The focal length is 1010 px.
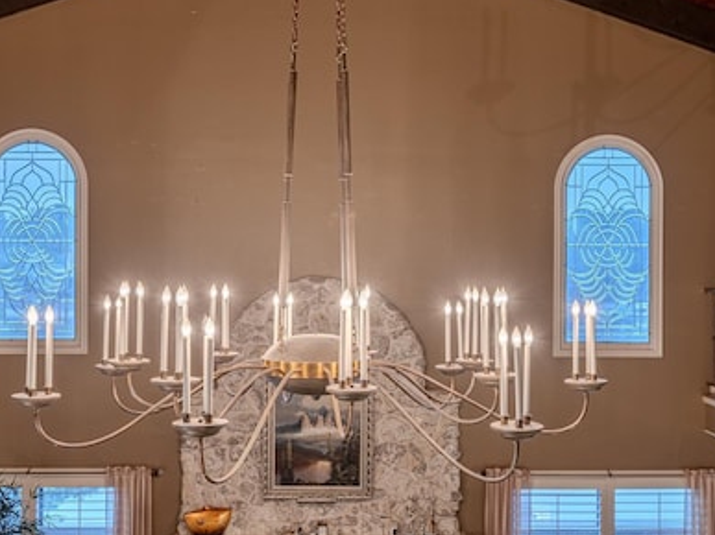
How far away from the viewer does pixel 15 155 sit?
29.3 feet

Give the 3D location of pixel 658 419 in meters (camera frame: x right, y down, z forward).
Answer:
(2.69, 1.36, 9.05)

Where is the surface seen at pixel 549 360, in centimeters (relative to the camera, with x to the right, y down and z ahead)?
(172, 83, 905)

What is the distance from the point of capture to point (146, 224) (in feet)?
29.2

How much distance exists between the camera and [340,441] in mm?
8828

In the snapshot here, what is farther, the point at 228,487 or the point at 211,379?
the point at 228,487

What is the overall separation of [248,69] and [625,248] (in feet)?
12.3

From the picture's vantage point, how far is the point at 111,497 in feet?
29.2

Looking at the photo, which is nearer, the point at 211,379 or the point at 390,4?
the point at 211,379

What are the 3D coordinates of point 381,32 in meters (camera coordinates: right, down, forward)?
(0.21, -2.09, 8.91)

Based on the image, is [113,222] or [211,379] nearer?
[211,379]

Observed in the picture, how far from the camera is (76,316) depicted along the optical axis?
29.2 ft

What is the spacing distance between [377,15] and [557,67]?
5.45ft

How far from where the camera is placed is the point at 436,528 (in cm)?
878

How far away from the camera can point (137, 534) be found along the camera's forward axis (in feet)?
28.6

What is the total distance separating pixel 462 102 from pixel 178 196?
8.73 feet

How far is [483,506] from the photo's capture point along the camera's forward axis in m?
8.91

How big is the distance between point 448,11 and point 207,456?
446 cm

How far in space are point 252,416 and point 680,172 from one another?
4377 mm

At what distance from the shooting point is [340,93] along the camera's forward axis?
14.1 ft

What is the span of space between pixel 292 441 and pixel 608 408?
2832mm
